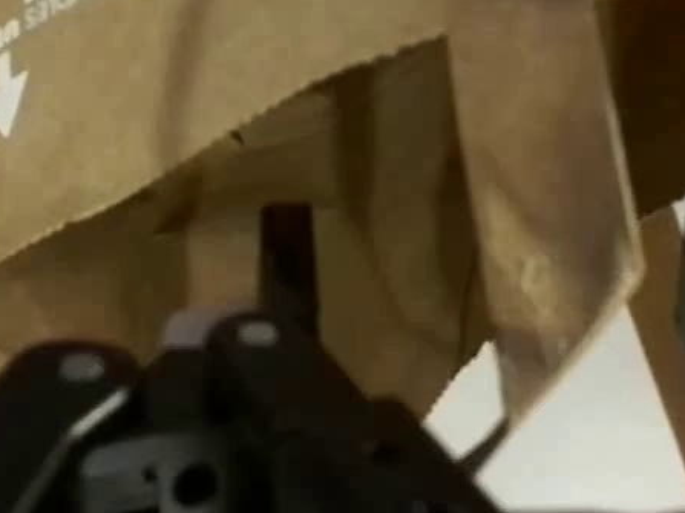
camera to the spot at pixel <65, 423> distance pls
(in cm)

10.8 cm

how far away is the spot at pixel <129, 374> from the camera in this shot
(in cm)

11.8 cm

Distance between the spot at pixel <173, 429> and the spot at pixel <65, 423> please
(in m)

0.013 m

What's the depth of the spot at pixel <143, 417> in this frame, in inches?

4.6 in

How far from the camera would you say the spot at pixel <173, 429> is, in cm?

11.7 cm

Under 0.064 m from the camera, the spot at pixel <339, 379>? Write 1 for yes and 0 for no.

0

